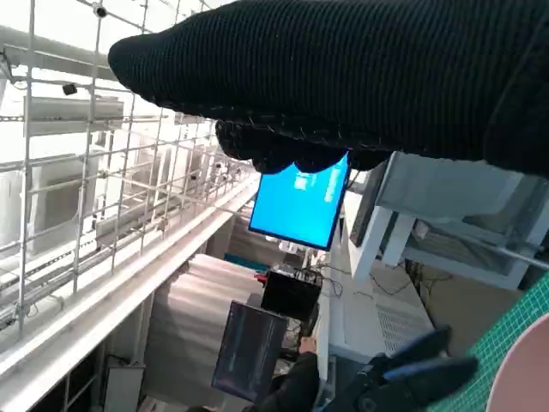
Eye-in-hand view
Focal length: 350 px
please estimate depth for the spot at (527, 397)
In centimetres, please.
Roughly 23.9 cm from the viewpoint.
